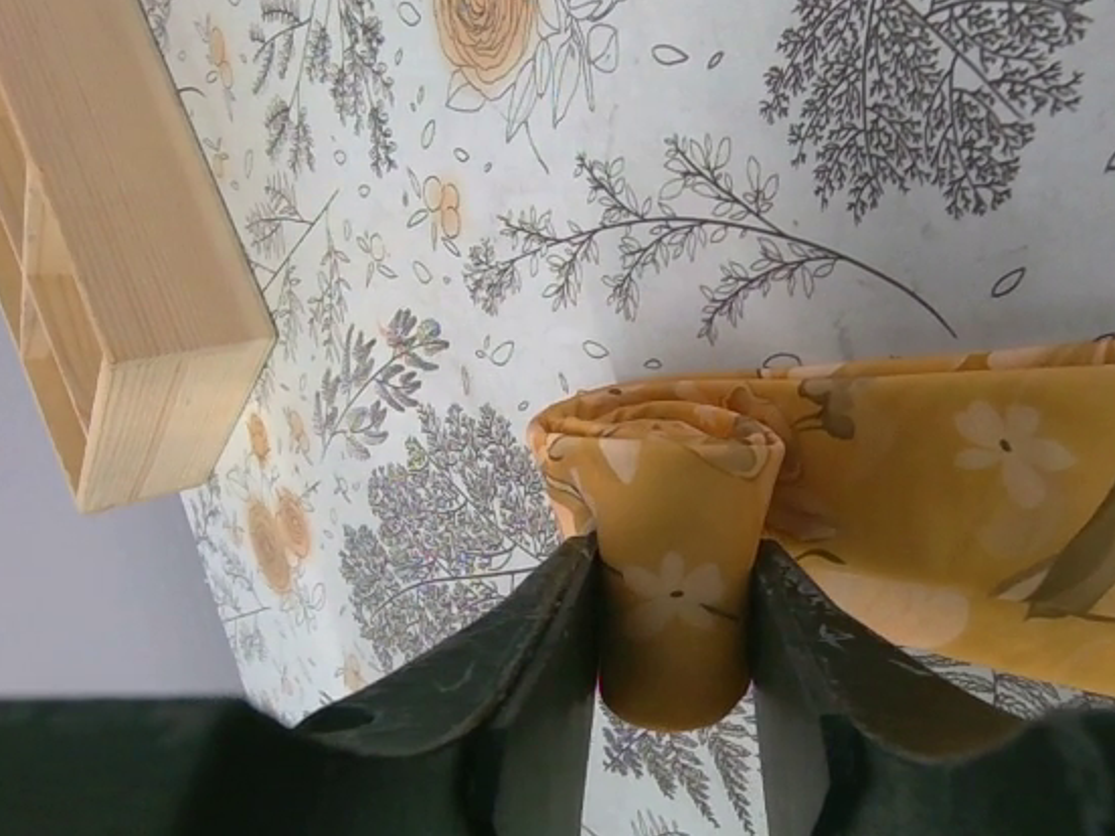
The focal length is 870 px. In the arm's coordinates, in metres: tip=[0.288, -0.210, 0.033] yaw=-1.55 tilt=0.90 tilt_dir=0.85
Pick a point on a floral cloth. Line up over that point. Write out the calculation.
Floral cloth: pixel (597, 169)
Going straight down, the gripper lands at: (767, 513)
Gap right in the picture: about -0.046 m
Gap up in the picture: about 0.062 m
Picture right, in the arm's axes = (cos(yaw), sin(yaw)) = (cos(-1.55), sin(-1.55)) = (0.021, -1.000)
Picture up, in the arm's axes = (-sin(yaw), cos(yaw)) = (1.000, 0.021)
Move = gap right * picture right + gap up * picture up = -0.046 * (0.021, -1.000) + 0.062 * (1.000, 0.021) = (0.061, 0.047) m
New position = tip + move = (0.288, -0.210) + (0.061, 0.047) = (0.349, -0.163) m
Distance to move = sqrt(0.061^2 + 0.047^2) = 0.077 m
Lined up already (within 0.02 m)? 0.077 >= 0.02, so no
